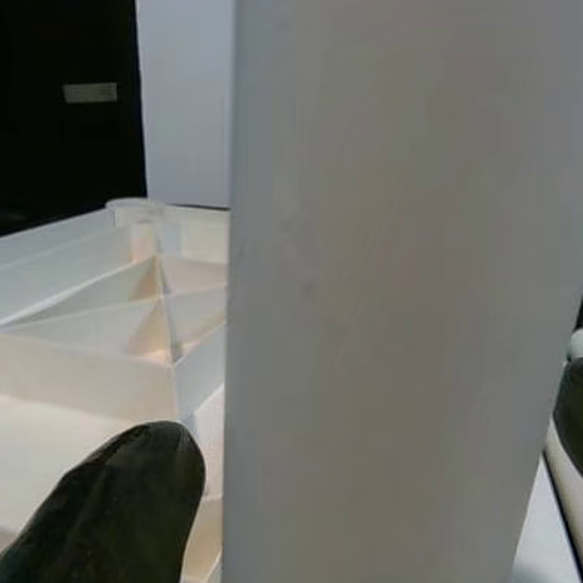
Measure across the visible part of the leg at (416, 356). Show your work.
True size ≈ 3.4 cm
Edge pixels: (226, 351), (563, 360)
Size in the image = √((563 − 226)² + (360 − 351)²) = 337 px
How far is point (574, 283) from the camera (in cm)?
5.9
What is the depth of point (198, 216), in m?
0.496
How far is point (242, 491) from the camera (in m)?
0.066
